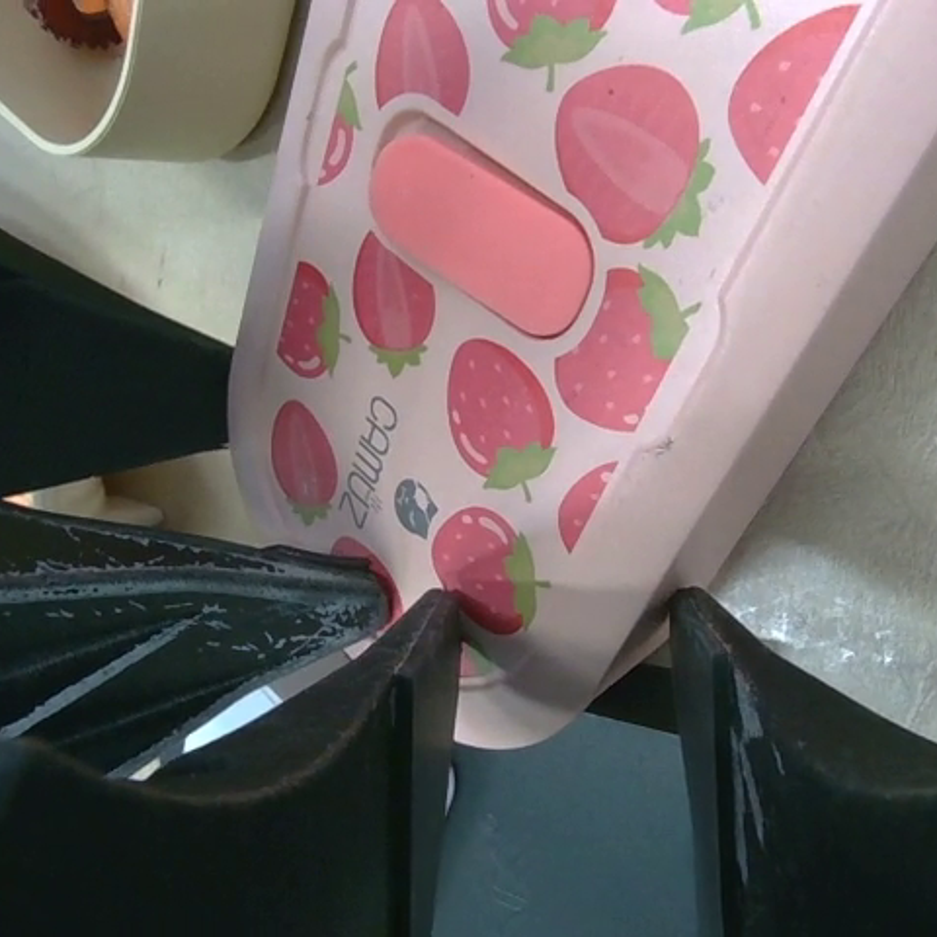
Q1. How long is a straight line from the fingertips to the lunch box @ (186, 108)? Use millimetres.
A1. 154 millimetres.

